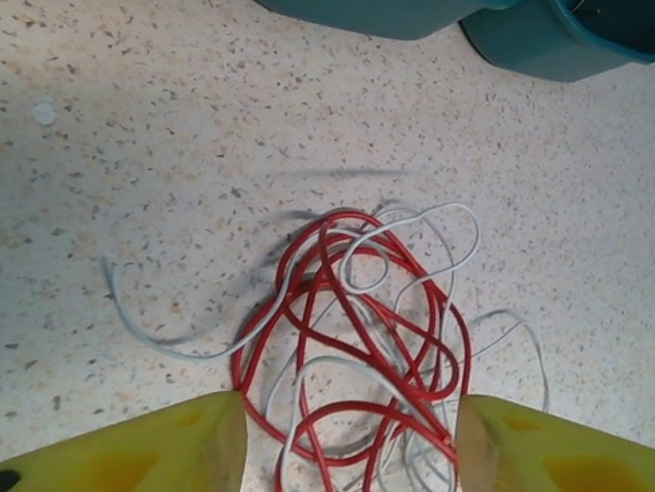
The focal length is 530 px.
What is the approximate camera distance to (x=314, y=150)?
0.24m

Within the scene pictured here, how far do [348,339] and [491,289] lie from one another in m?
0.11

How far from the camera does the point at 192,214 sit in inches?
7.92

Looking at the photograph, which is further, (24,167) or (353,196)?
(353,196)

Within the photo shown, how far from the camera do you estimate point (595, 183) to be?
1.287 ft

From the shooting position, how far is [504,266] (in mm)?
308

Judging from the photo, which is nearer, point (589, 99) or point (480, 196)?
point (480, 196)

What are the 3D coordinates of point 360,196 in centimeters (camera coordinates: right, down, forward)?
(1.6, -2.4, 25.2)

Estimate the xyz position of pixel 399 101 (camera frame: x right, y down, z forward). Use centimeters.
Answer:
(3.9, -7.8, 28.0)

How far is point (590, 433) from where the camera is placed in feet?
0.24

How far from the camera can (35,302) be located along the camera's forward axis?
0.546 feet

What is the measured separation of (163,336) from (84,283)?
3.2 cm

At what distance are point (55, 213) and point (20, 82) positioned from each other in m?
0.04

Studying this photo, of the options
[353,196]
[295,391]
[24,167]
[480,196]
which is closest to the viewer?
[24,167]

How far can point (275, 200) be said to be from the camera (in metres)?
0.22

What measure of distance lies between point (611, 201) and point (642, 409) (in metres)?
0.15

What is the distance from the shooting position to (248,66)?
227 mm

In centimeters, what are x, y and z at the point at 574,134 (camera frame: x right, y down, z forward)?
(18.8, -8.5, 38.8)

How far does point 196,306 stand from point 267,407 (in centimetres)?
4.7

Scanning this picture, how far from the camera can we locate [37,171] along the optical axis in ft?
0.57

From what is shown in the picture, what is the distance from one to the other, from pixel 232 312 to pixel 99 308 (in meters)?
0.05

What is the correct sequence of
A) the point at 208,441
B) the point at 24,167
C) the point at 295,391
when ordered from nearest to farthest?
the point at 208,441, the point at 24,167, the point at 295,391

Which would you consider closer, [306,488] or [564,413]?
[306,488]
